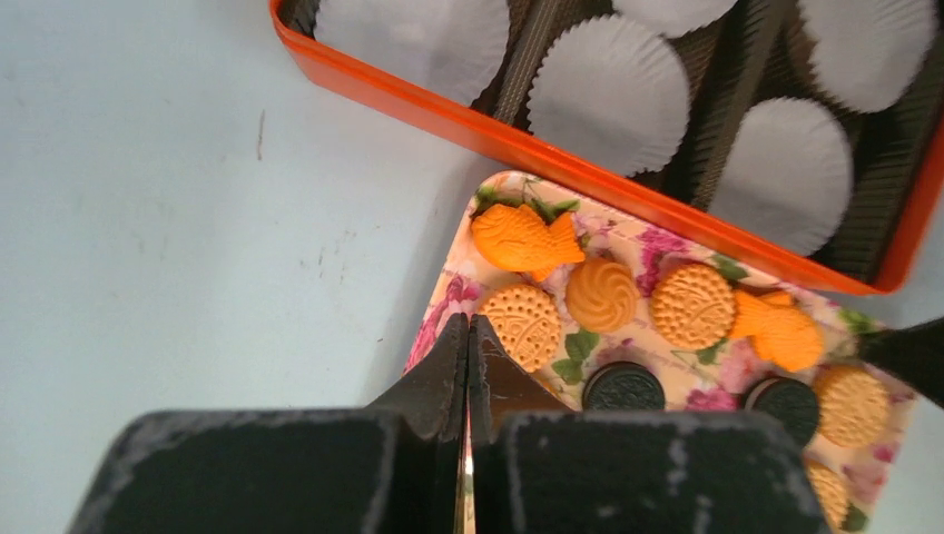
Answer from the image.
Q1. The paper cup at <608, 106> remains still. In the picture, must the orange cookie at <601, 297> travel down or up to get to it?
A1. Up

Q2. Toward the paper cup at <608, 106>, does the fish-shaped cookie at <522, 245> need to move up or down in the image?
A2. Up

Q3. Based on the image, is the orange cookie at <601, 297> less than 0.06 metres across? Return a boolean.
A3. True

